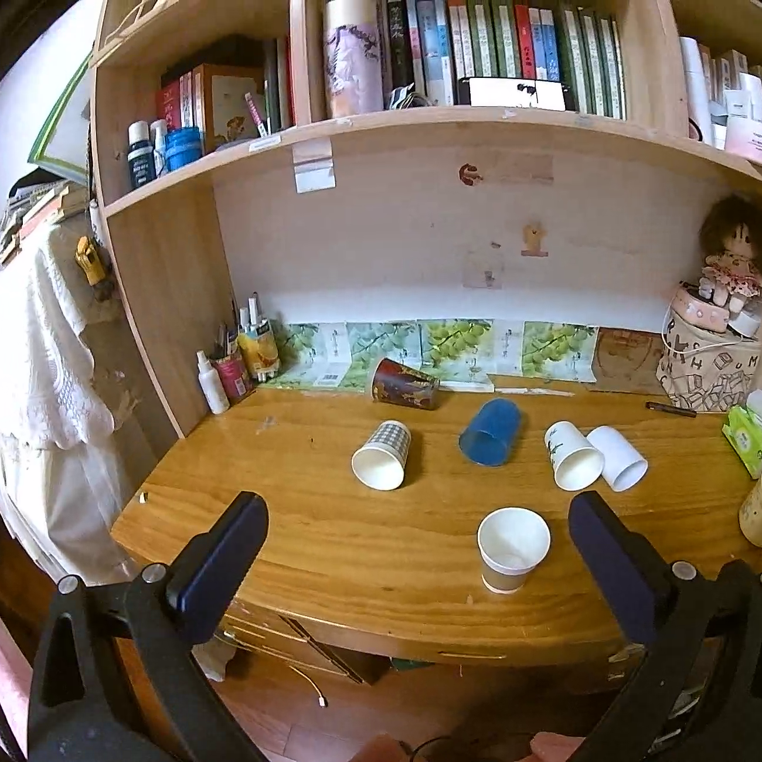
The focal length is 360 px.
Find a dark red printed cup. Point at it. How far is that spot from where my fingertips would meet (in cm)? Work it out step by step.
Where the fingertips would meet: at (414, 485), depth ≈ 13.1 cm
Dark red printed cup: at (391, 382), depth ≈ 60.8 cm
Forward = object depth − fingertip depth = 60.8 − 13.1 = 47.7 cm
Right of the fingertips ≈ -3.9 cm
Down from the fingertips ≈ -5.0 cm
Straight-line distance = √(forward² + right² + down²) = √(47.7² + (-3.9)² + (-5.0)²) = 48.1 cm
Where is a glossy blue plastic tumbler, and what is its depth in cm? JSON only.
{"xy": [486, 440], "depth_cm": 49.5}
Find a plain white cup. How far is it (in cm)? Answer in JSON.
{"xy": [623, 469], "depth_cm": 40.9}
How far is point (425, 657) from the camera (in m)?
0.369
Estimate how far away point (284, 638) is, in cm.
48.0
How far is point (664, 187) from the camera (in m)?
0.464
